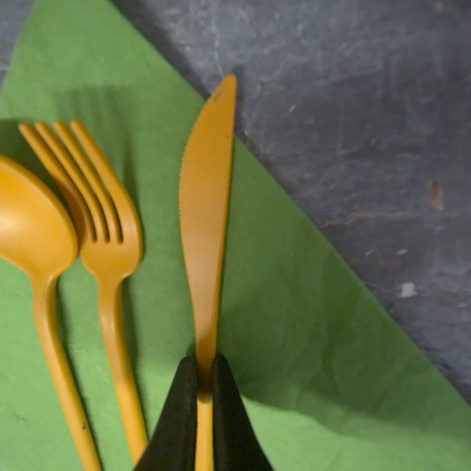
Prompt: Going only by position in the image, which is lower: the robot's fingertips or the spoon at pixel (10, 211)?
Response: The robot's fingertips

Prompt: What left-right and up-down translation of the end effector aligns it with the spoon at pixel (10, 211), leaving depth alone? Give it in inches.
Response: Left 2.2 inches, up 2.2 inches

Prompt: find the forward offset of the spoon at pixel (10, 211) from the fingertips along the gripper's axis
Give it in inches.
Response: 0.4 inches

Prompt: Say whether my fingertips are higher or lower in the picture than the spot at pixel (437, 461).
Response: Higher

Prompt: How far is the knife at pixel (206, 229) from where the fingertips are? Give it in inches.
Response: 2.1 inches

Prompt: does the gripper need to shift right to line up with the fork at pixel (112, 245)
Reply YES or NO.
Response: NO

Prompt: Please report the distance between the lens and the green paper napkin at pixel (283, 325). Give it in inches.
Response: 3.2 inches

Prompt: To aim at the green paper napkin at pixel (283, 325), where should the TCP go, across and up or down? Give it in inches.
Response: Right 1.0 inches, up 1.0 inches

